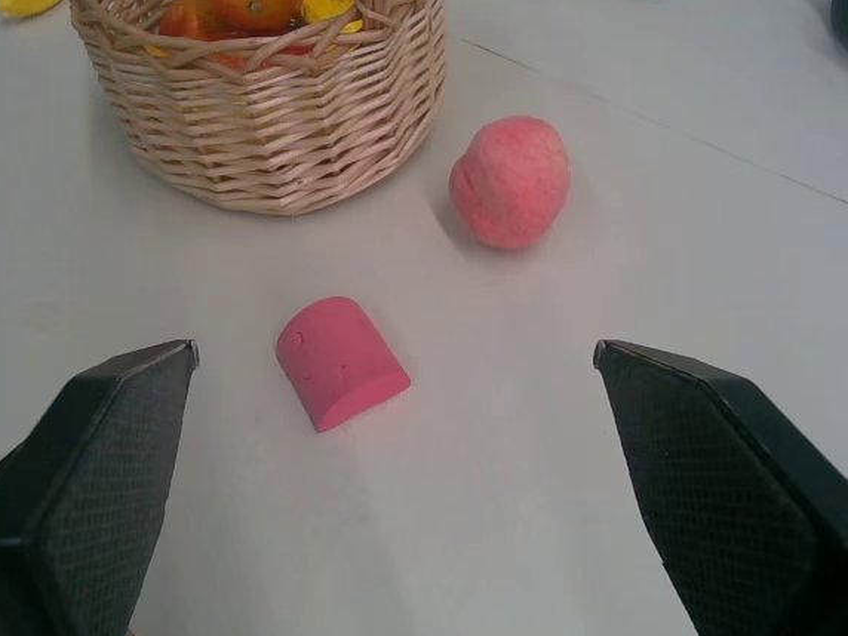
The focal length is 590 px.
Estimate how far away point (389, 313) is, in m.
0.295
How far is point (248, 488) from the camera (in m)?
0.249
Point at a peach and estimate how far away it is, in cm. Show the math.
Location: (510, 184)
Edges: (475, 234), (551, 126)
Size in pixels = sqrt((551 - 475)**2 + (234 - 126)**2) = 132 px
Physical size ~ 6.4 cm
Distance from the camera = focal length * physical size / size in pixels = 590 * 6.4 / 132 = 28.6 cm
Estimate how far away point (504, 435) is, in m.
0.258
